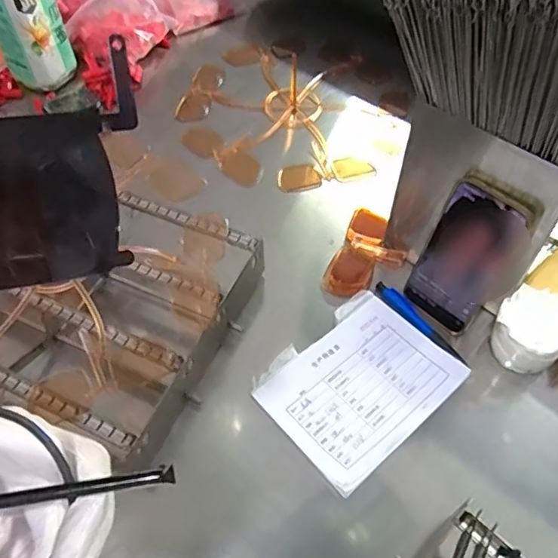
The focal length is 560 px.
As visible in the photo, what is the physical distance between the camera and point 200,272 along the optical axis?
21.11 inches

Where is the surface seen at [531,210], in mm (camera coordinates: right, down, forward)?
(223, -60, 491)

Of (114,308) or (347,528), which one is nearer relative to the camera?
(114,308)

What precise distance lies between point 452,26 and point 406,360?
12.02 inches

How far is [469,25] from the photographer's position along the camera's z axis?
0.397 metres

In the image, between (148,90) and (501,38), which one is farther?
(148,90)

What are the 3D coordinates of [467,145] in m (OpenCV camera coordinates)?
(0.193, -0.136, 0.570)

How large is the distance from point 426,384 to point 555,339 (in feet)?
0.405

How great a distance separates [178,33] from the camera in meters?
0.892

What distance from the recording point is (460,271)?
1.768 feet

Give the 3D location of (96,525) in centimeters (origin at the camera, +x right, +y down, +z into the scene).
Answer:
(-7.1, 9.5, 21.5)

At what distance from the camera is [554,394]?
56.5 centimetres

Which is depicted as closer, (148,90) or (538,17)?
(538,17)

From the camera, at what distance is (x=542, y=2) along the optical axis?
0.351 meters

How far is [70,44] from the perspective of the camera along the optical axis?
0.798 m

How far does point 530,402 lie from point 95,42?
0.760m

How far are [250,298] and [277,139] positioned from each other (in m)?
0.324

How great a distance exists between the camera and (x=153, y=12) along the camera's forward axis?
0.870 metres

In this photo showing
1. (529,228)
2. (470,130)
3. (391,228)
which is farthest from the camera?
(391,228)

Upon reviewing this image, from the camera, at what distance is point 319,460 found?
0.489 metres

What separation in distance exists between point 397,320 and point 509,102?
24.3cm

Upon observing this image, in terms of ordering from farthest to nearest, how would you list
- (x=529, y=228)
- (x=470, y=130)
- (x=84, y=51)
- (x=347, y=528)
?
(x=347, y=528) > (x=84, y=51) > (x=470, y=130) > (x=529, y=228)

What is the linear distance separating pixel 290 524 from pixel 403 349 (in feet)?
2.069
